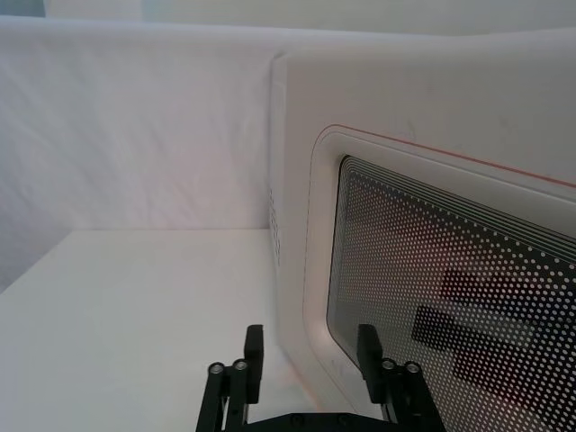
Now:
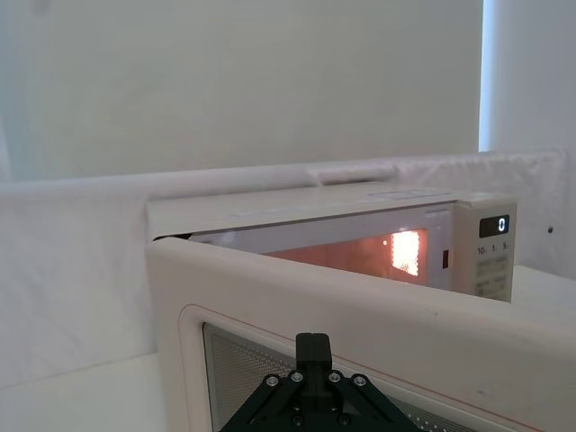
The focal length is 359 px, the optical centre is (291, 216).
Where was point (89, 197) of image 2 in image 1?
[215, 45]
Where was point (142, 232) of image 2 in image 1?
[265, 95]
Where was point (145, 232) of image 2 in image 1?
[268, 96]
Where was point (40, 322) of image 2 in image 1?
[161, 174]
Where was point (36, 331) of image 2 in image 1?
[157, 182]
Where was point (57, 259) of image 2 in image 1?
[179, 112]
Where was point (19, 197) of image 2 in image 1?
[148, 36]
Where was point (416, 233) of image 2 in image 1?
out of view
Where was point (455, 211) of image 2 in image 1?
out of view
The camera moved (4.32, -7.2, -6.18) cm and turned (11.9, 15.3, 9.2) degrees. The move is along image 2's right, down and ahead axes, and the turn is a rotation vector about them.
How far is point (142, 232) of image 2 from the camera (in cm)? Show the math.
Same point in image 1: (265, 95)
Lens distortion: small
Without the rotation = (265, 95) rotated by (-11.9, -15.3, -9.2) degrees = (154, 182)
Disparity in y = 182 - 232 = -50 px
Pixels from centre = 182 - 216 = -34 px
Depth = (focal length × move down - pixels from centre × move ahead) / disparity = (359 × (-7.2) - (-34) × (-6.18)) / (-50) = (-2584.8 - 210.12) / (-50) = -2794.92 / (-50) = 55.9 cm
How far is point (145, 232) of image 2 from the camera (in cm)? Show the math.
Same point in image 1: (268, 96)
Lens distortion: small
Without the rotation = (268, 96) rotated by (-11.9, -15.3, -9.2) degrees = (157, 183)
Disparity in y = 183 - 232 = -49 px
Pixels from centre = 183 - 216 = -33 px
Depth = (focal length × move down - pixels from centre × move ahead) / disparity = (359 × (-7.2) - (-33) × (-6.18)) / (-49) = (-2584.8 - 203.94) / (-49) = -2788.74 / (-49) = 56.9 cm
